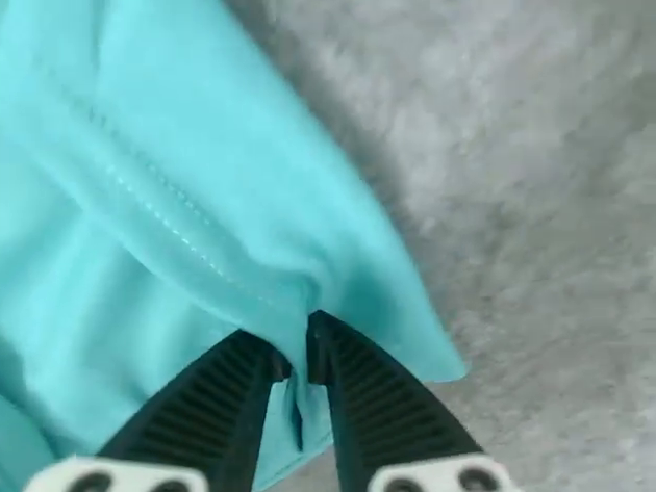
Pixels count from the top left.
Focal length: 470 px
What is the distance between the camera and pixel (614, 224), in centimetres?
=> 12.3 cm
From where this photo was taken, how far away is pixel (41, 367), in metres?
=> 0.127 m
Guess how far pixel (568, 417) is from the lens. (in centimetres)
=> 14.6 cm
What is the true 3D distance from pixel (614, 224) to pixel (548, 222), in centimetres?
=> 1.8 cm
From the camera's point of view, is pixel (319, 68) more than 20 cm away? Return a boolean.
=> false
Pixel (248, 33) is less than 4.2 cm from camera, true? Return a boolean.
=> false
